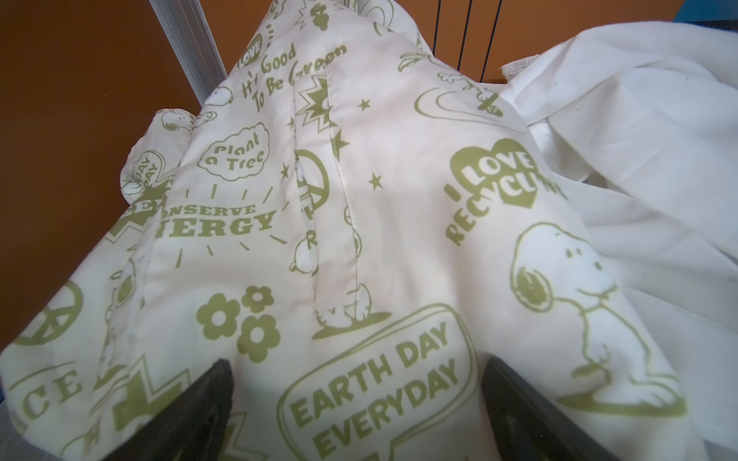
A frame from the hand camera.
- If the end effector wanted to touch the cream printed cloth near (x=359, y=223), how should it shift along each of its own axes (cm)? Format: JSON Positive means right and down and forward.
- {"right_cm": 0.0, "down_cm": -4.0, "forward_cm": 3.6}
